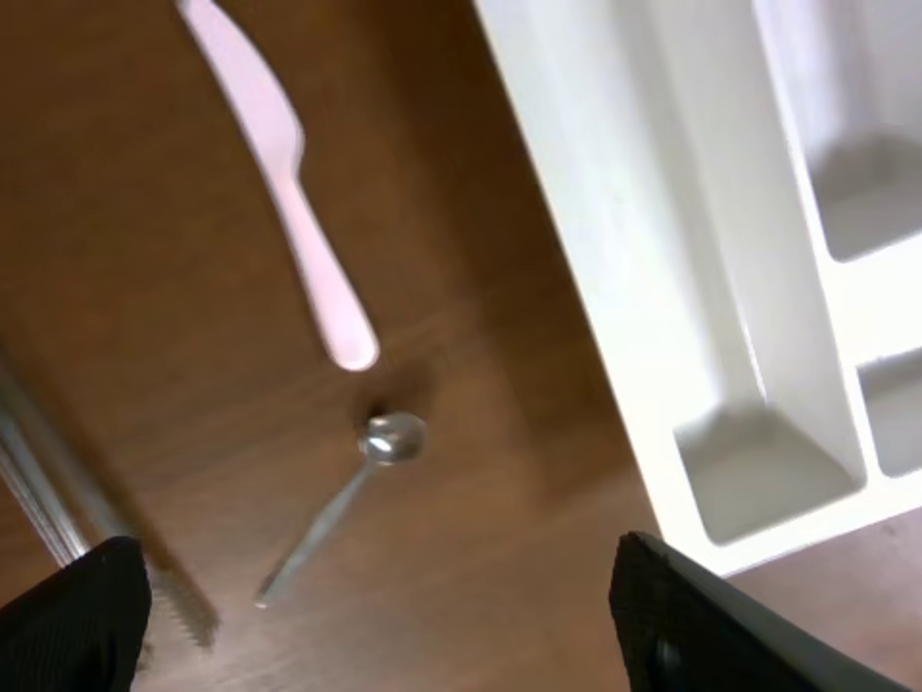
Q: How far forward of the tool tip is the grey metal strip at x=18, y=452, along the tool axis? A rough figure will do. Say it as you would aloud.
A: seven inches
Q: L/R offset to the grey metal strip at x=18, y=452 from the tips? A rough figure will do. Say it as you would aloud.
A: left by seven inches
